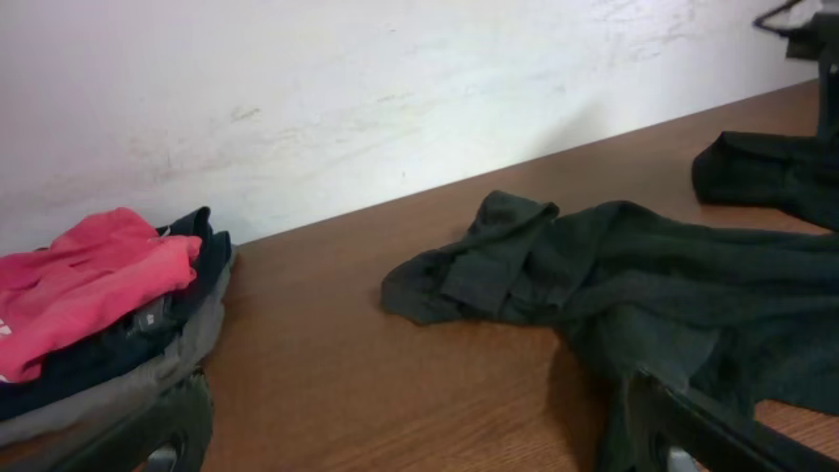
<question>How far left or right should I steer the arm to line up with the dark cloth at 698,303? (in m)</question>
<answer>right 0.195 m</answer>
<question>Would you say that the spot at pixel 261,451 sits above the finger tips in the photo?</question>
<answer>no</answer>
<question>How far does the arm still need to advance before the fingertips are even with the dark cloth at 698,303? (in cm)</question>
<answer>roughly 17.5 cm</answer>
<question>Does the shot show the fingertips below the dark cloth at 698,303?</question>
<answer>yes</answer>
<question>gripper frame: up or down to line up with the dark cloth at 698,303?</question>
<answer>down</answer>
